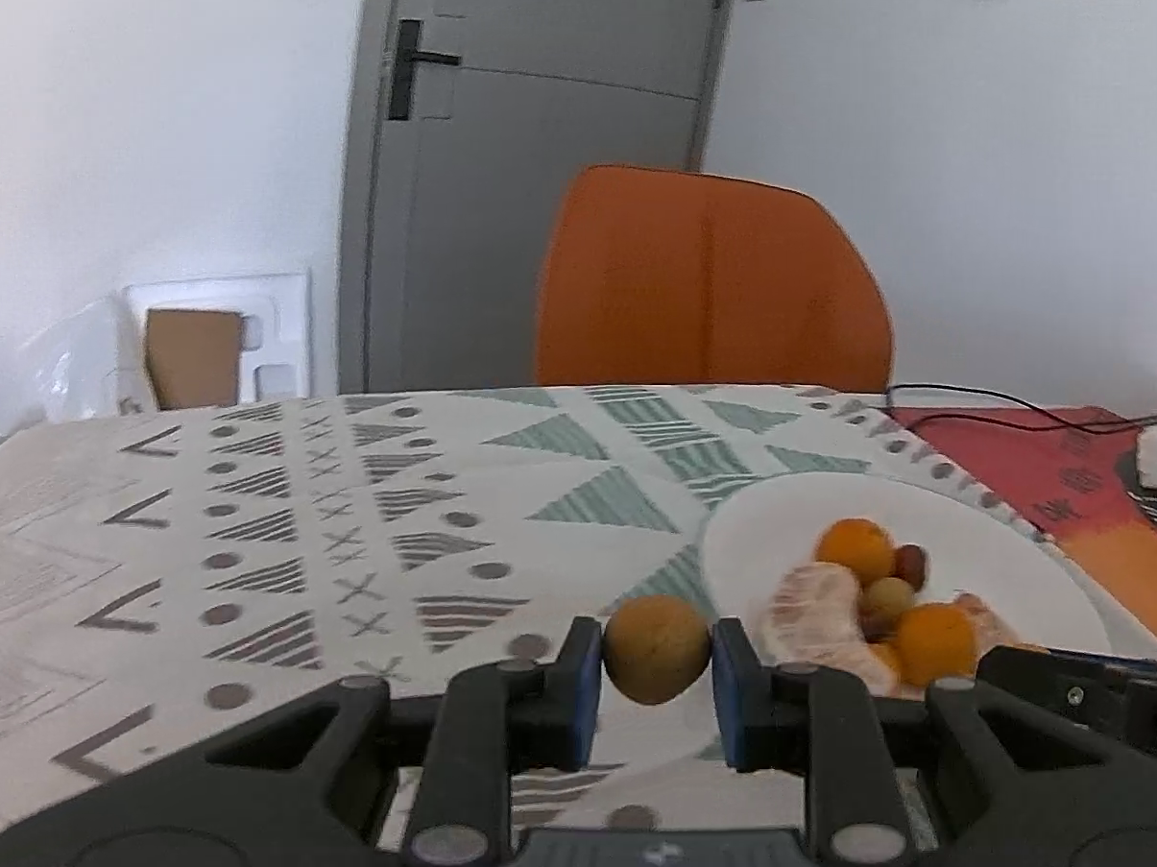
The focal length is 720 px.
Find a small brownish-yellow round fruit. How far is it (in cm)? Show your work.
Location: (656, 649)
Endpoints: (656, 594), (656, 705)
Apparent size = 705 - 594 = 111 px
Physical size: about 2.2 cm
Distance = focal length * physical size / apparent size = 720 * 2.2 / 111 = 14.3 cm
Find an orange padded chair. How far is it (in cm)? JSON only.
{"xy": [711, 277], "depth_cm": 85.9}
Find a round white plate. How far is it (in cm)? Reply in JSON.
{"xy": [1033, 585], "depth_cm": 34.4}
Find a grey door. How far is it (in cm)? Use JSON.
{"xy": [563, 66], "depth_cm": 148.1}
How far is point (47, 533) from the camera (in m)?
0.27
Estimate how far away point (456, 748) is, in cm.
7.8
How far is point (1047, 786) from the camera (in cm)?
6.2
